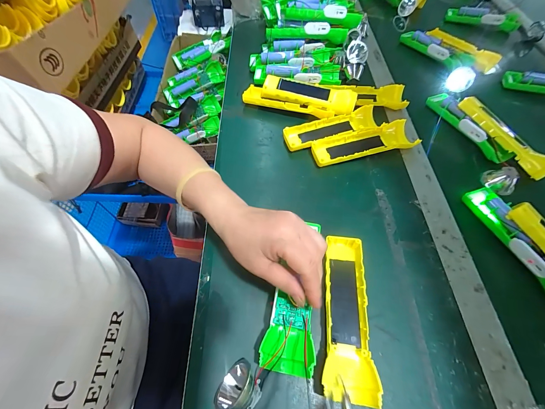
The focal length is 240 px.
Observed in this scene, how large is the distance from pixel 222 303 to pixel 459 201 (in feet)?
1.200

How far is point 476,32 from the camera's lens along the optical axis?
678 millimetres

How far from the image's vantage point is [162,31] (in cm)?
205.2

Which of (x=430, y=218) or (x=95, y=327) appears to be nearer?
(x=95, y=327)

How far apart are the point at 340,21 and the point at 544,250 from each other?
20.65 inches

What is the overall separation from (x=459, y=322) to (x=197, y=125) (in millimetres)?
631

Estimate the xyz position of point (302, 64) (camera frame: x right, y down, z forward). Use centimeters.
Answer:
(5.9, -27.6, 48.9)

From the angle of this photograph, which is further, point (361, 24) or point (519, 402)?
point (361, 24)

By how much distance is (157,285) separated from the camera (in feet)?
1.429

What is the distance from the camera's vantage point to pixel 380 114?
0.474 metres

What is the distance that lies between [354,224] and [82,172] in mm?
317

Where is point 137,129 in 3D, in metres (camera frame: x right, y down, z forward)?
(-0.171, -0.095, 0.308)

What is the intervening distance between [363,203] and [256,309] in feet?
0.683

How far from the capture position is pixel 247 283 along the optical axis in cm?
28.9

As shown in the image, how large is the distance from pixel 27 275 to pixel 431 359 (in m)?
0.359

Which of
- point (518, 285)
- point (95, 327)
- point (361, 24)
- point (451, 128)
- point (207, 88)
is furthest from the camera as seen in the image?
point (207, 88)

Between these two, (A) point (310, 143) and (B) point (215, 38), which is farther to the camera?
(B) point (215, 38)

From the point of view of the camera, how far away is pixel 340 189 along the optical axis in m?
0.363

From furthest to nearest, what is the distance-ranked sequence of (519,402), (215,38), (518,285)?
(215,38)
(518,285)
(519,402)

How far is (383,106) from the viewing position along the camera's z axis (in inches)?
17.93

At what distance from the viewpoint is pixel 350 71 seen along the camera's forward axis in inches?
19.29

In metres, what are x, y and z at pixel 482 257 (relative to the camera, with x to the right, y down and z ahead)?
(0.300, 0.076, 0.353)

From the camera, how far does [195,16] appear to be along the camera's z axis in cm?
95.0
